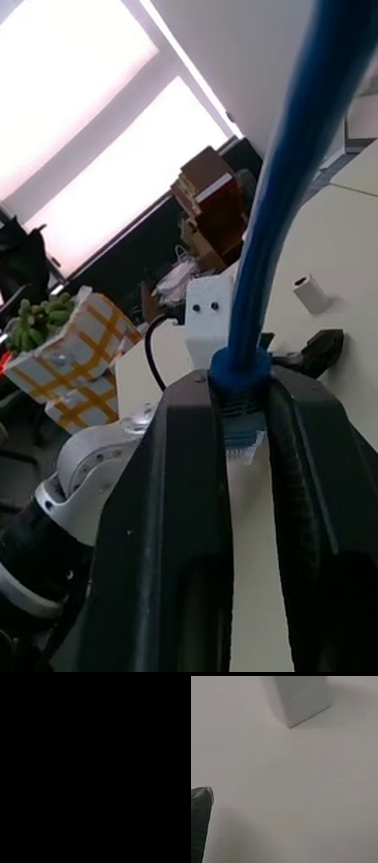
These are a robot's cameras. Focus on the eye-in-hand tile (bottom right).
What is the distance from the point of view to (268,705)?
14.3 cm

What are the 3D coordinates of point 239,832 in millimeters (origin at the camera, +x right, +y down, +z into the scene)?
(-13, 18, 107)

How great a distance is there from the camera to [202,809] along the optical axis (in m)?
0.093

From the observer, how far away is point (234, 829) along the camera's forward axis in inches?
4.24

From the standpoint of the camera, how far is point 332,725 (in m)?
0.132

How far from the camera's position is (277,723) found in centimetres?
13.7

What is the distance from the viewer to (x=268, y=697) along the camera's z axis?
13.1 cm

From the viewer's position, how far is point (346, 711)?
0.442ft

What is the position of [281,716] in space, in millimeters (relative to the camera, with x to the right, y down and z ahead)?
(-1, -19, 131)

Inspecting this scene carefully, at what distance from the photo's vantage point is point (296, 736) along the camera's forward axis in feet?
0.432

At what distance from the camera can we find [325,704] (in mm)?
135
